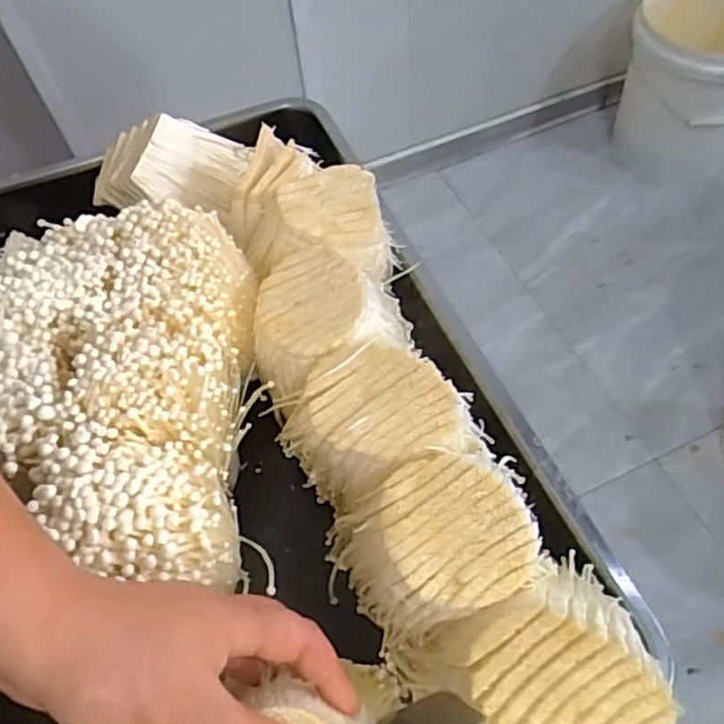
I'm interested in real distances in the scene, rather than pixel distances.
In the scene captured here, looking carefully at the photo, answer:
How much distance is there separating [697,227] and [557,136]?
0.391m

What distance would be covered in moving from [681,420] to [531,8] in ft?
2.676

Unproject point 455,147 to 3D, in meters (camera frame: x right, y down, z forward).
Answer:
(0.213, -0.487, 1.515)

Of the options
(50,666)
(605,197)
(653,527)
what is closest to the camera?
(50,666)

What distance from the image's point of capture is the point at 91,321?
0.412 m

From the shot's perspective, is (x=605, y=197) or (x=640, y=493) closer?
(x=640, y=493)

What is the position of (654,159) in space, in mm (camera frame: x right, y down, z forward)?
(659, -458, 1500)

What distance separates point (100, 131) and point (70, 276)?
0.577 m

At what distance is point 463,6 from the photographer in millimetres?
1149

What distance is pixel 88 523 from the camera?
34.8cm

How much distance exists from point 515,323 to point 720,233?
517 mm

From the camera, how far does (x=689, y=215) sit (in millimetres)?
1438

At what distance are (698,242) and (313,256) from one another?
120.6 centimetres

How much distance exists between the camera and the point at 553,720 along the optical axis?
0.317 metres

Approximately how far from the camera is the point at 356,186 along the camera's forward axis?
19.73 inches

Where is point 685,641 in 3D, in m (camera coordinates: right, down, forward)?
(0.478, 0.412, 1.005)

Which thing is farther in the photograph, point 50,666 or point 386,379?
point 386,379

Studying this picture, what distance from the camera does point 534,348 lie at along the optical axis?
4.175 ft

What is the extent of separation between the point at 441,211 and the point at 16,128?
32.21 inches

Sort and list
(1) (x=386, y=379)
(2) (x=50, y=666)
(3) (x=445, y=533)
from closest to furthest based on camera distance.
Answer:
(2) (x=50, y=666), (3) (x=445, y=533), (1) (x=386, y=379)

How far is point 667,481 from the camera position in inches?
45.32

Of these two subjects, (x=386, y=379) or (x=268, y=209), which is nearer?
(x=386, y=379)

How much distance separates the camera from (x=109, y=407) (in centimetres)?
38.6
